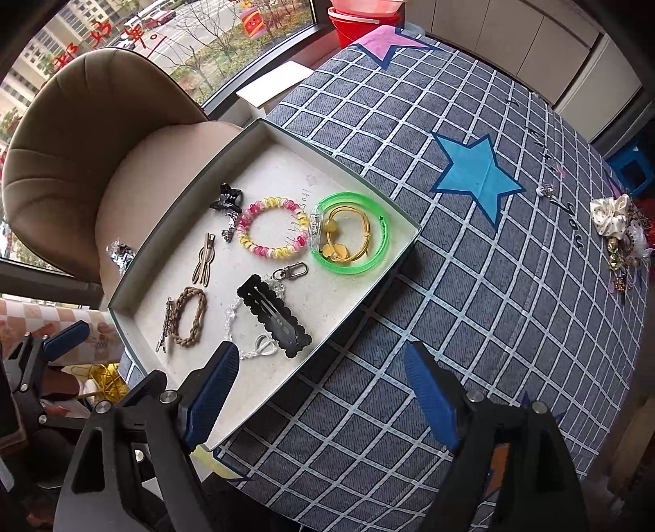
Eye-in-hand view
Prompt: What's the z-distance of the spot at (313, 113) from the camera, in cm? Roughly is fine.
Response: 27 centimeters from the camera.

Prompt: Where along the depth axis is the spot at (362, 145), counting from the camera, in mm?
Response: Close to 252 millimeters.

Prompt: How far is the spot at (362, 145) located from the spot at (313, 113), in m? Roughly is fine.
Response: About 0.08 meters.

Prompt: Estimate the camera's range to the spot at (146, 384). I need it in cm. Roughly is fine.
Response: It's 12 centimeters away.

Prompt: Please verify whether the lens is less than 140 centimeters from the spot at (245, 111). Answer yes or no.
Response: Yes

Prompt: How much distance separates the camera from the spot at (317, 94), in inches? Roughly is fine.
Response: Estimated at 11 inches.

